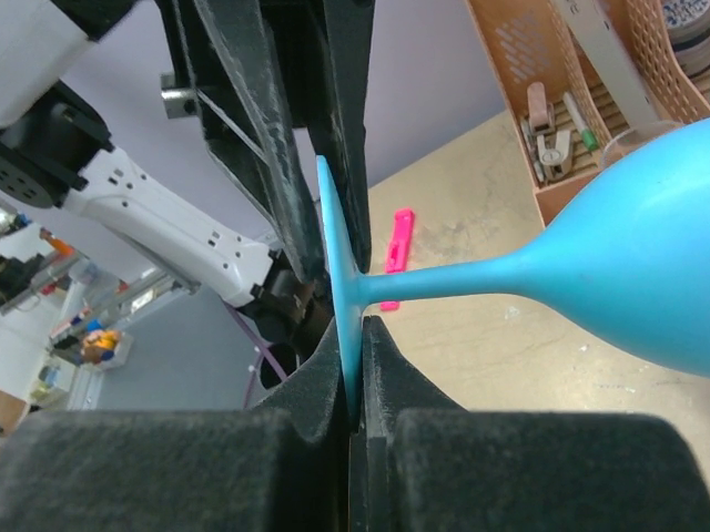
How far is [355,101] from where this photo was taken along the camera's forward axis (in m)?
0.141

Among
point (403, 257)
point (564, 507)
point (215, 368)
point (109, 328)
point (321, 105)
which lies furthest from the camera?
point (109, 328)

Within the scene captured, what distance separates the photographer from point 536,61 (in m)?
0.618

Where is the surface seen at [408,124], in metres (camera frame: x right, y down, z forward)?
(0.083, -0.219, 0.747)

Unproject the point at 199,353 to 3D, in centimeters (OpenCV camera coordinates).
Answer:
(-24.3, 13.6, 75.3)

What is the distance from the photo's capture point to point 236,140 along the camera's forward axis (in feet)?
0.588

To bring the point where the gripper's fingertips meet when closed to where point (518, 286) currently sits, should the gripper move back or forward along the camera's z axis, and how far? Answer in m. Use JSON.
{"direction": "back", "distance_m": 0.018}

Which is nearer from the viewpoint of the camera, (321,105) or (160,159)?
(321,105)

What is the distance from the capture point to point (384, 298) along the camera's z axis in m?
0.132

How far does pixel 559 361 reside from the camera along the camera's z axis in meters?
0.450

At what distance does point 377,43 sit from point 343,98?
581 mm

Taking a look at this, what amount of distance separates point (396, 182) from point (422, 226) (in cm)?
12.3

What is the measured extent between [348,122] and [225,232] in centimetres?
38.5

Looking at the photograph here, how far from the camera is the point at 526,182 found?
61.1 cm

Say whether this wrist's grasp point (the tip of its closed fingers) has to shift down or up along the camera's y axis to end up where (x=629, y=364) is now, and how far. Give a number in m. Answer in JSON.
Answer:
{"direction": "down", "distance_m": 0.069}

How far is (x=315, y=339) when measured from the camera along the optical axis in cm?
58.1

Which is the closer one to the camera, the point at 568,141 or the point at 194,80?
the point at 194,80

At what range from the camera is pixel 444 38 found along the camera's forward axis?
66.4 cm

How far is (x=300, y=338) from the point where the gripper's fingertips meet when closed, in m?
0.431

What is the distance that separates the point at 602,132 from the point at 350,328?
493 mm

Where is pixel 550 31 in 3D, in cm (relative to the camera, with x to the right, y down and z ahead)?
(24.0, -28.8, 58.7)

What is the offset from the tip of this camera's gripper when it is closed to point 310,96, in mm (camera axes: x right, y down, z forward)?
(-16, -73, 10)

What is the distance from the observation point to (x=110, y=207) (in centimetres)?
44.0

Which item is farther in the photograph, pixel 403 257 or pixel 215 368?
pixel 215 368

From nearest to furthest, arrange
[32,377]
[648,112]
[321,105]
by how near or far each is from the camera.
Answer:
1. [321,105]
2. [648,112]
3. [32,377]

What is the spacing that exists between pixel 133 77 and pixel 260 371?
0.435 metres

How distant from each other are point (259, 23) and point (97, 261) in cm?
108.8
